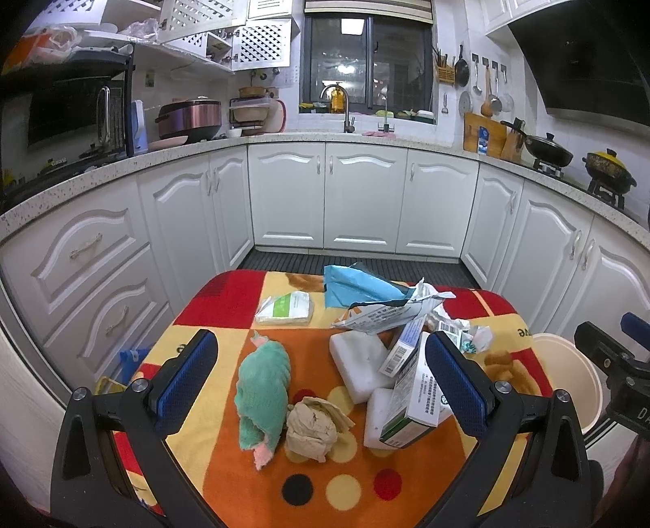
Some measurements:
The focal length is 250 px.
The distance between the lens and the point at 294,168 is 1.332 m.
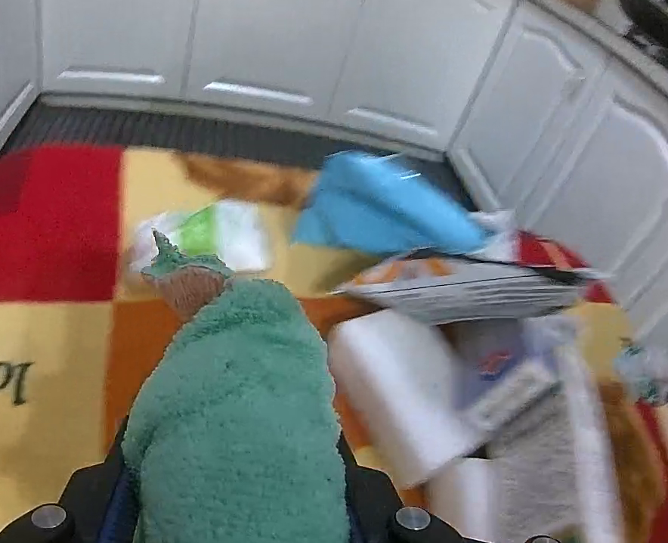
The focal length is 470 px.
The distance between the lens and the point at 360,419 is 0.228 m.
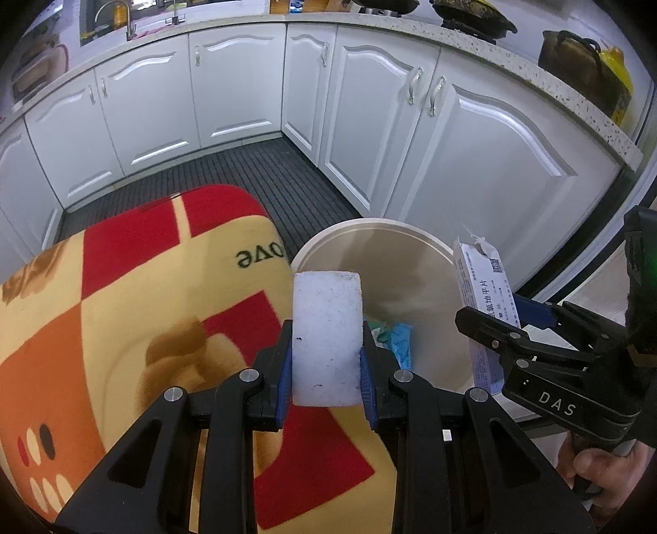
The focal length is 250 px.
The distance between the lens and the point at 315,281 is 0.094 m.
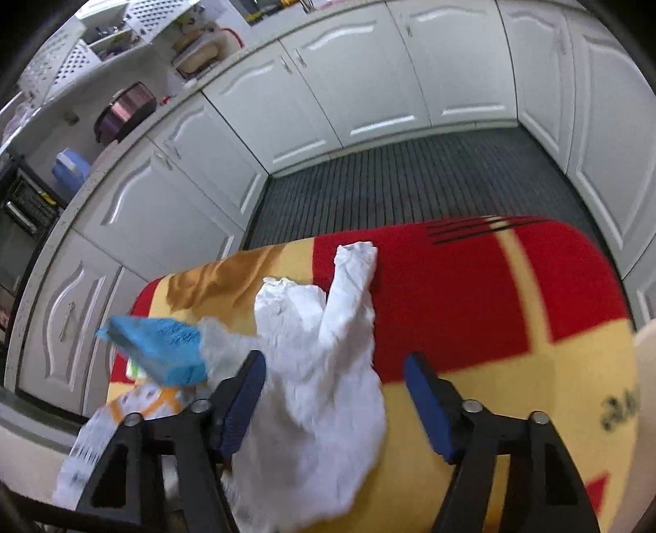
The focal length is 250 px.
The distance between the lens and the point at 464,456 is 0.051 m.
